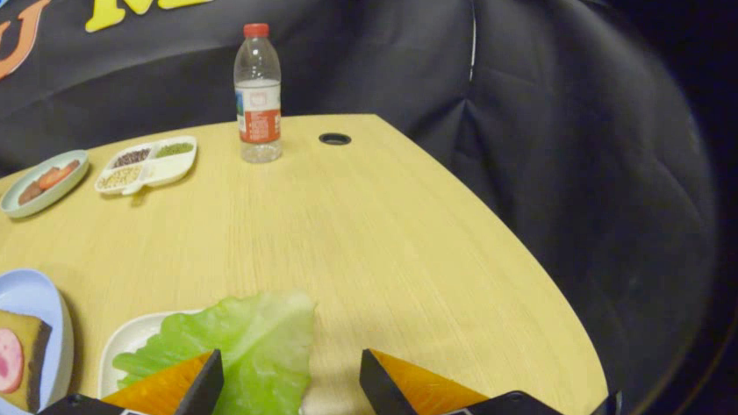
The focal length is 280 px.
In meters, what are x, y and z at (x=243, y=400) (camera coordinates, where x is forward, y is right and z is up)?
(0.116, -0.066, -0.131)

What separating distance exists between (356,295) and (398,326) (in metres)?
0.047

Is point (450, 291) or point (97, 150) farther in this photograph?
point (97, 150)

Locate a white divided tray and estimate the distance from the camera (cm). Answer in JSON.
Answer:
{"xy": [179, 165], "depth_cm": 34.1}

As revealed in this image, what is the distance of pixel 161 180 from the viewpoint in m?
0.304

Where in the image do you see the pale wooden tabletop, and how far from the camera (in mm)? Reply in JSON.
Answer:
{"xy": [397, 243], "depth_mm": 283}

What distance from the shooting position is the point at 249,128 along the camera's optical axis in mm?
352

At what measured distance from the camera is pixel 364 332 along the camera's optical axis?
19.2 centimetres

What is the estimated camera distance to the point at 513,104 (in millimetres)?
627

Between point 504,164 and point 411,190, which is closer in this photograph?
point 411,190

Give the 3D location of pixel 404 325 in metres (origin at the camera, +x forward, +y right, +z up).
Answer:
(0.203, 0.033, -0.104)

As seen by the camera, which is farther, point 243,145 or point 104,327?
point 243,145

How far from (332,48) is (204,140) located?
17.50 inches

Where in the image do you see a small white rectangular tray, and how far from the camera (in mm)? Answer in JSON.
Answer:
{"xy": [125, 345], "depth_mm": 127}

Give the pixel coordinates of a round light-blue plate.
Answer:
(25, 296)

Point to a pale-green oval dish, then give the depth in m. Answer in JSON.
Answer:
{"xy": [67, 180], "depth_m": 0.244}

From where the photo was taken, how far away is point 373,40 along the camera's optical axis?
0.650 meters

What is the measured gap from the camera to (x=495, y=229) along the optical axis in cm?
33.3

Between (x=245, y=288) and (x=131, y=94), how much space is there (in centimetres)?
67.5

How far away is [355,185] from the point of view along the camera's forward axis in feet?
1.208

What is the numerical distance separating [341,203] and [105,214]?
31.5 cm

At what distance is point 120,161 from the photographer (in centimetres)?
33.7

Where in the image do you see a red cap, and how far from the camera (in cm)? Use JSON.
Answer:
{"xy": [256, 32], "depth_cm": 27.2}
